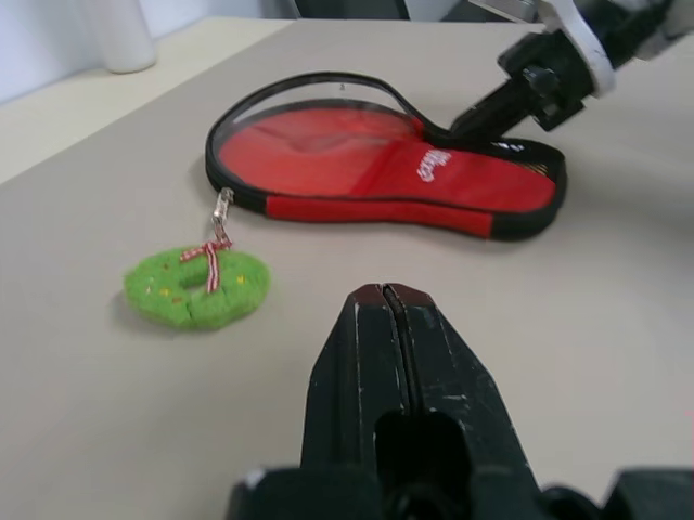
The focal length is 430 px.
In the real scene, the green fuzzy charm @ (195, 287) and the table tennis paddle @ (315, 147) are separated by 15.4cm, point to point.
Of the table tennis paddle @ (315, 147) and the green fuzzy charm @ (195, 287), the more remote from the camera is the table tennis paddle.
